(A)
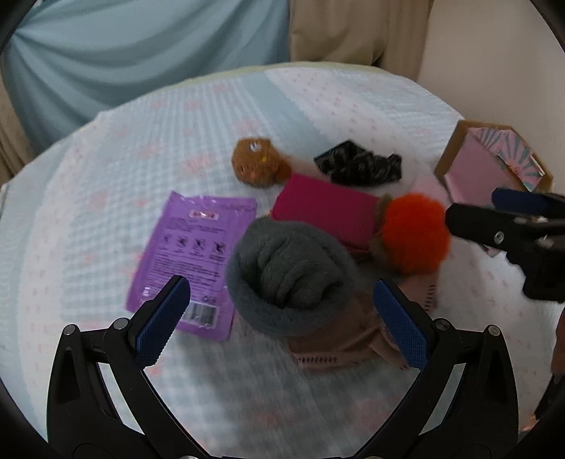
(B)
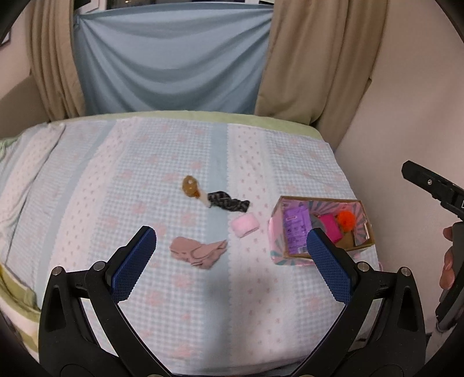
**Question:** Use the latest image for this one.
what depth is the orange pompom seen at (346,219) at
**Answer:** About 0.497 m.

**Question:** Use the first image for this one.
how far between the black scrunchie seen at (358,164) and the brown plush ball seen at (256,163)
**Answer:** About 0.122 m.

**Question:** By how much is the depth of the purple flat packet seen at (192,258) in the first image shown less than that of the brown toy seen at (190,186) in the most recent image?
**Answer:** 0.347 m.

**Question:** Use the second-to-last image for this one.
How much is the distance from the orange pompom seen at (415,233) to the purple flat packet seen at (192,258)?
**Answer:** About 0.208 m.

